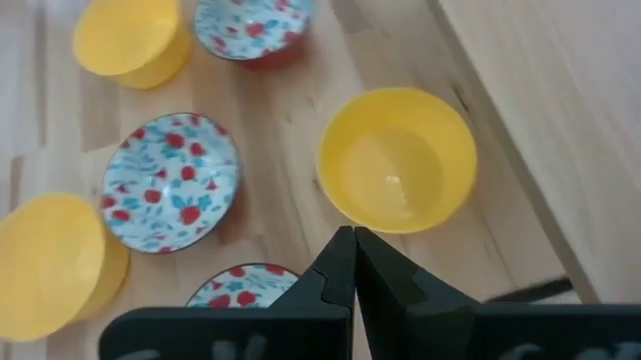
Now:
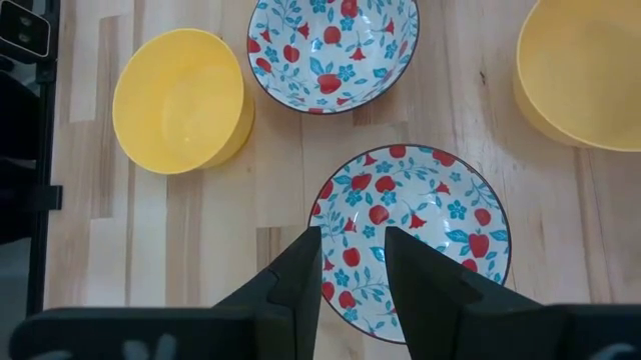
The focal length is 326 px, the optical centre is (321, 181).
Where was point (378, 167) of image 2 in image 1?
[229, 287]
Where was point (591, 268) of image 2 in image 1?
hidden
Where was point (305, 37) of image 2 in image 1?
[164, 179]
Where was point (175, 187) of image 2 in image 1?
[56, 345]
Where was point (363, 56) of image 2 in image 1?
[215, 186]
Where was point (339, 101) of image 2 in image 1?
[197, 230]
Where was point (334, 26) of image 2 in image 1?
[188, 166]
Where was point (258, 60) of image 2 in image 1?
[115, 213]
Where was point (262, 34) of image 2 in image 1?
[118, 189]
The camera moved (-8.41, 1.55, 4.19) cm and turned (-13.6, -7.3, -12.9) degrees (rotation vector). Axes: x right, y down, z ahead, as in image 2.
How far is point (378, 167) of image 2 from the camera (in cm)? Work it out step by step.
Same point in image 1: (229, 287)
Lens distortion: small
Without the rotation = (229, 287) rotated by (13.6, 7.3, 12.9) degrees = (264, 188)
Shift in x = 264 - 378 = -114 px
Pixels from centre = 264 - 321 = -57 px
Depth = (focal length * move right - pixels from centre * move ahead) / shift = (326 * (-8.41) - (-57) * 4.19) / (-114) = (-2741.66 - (-238.83)) / (-114) = -2502.83 / (-114) = 22.0 cm
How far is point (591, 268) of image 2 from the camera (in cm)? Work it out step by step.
Same point in image 1: hidden, so can't triangulate
Estimated depth: about 21.9 cm
